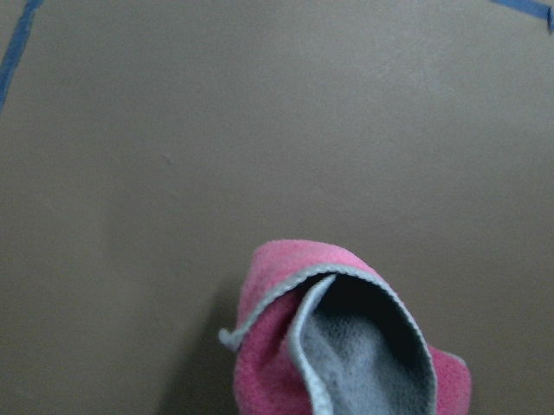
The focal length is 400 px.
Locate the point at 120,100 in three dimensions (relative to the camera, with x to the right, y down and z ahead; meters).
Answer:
(-0.093, -0.062, 0.237)

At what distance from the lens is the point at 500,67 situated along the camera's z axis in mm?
250

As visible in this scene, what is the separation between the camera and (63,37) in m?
0.237

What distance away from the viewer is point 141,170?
235mm

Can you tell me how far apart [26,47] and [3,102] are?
0.035 m

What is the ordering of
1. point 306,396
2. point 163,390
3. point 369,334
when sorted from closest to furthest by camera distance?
point 306,396, point 369,334, point 163,390

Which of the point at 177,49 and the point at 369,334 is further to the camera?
the point at 177,49

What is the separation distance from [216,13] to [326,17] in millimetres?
67

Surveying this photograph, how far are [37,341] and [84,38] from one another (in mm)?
178

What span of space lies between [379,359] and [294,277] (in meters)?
0.049

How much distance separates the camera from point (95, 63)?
237mm

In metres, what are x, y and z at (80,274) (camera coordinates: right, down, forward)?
(-0.113, 0.039, 0.230)

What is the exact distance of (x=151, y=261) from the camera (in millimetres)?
233

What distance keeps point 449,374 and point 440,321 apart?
0.098ft

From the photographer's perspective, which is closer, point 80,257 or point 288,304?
point 288,304

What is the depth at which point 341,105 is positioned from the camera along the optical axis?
243mm

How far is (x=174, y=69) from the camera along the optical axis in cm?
23.9

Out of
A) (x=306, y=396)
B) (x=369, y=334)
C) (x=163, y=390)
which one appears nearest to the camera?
(x=306, y=396)

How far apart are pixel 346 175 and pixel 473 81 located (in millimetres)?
100

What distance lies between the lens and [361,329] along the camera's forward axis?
0.161 meters

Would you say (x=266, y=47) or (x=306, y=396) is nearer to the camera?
(x=306, y=396)

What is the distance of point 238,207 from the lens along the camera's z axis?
237 millimetres

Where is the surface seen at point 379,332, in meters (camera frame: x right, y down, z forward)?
(0.041, 0.051, 0.163)
